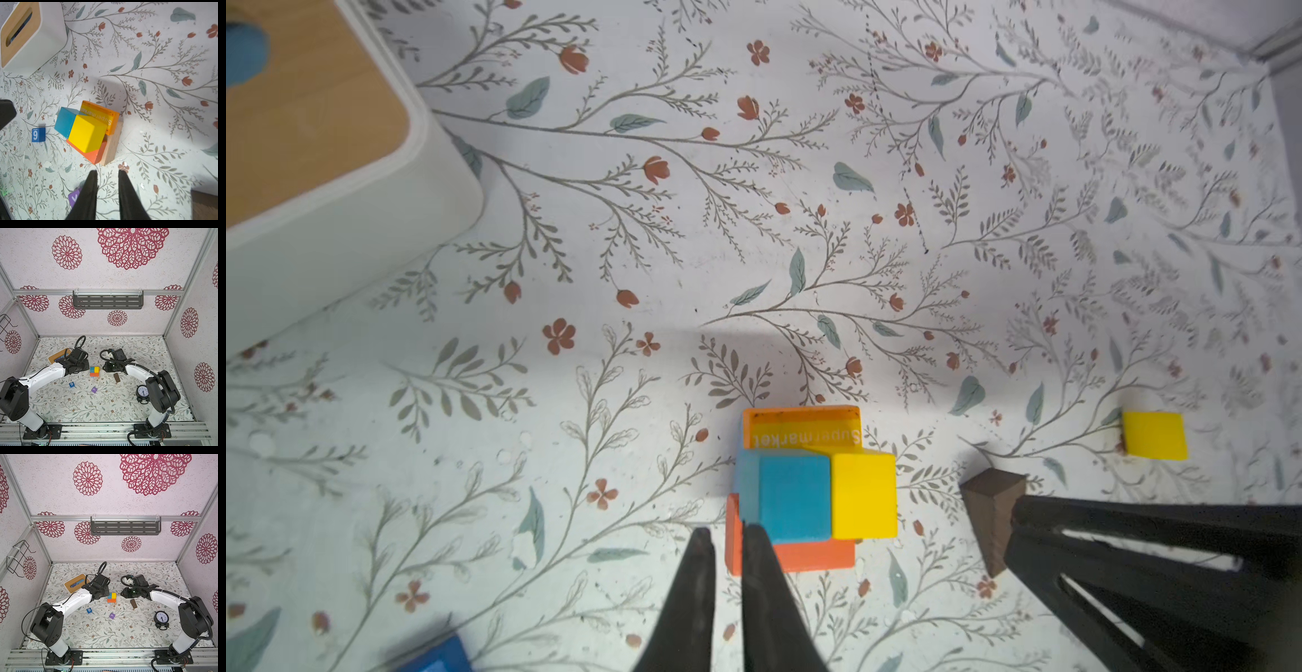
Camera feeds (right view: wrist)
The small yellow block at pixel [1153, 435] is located 35.5 cm from the end effector's fingertips.
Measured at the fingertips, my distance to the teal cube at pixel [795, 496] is 5.4 cm.
